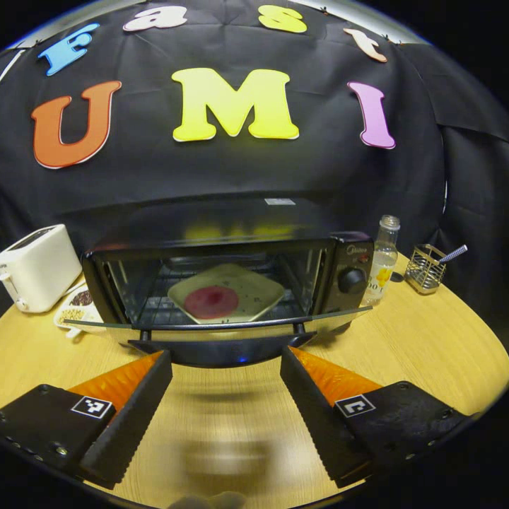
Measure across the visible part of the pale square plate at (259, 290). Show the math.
Real size ≈ 17.7 cm
Opposite edges: (167, 295), (285, 290)
Size in the image = √((285 - 167)² + (295 - 290)²) = 118 px
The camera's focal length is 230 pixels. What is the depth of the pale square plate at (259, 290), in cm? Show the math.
Depth = focal length × real size / size in the image = 230 × 17.7 / 118 = 34.5 cm
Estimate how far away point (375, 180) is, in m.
0.540
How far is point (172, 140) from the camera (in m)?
0.461
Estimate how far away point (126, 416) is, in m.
0.065
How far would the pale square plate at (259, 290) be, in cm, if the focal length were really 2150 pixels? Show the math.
Depth = focal length × real size / size in the image = 2150 × 17.7 / 118 = 322.5 cm
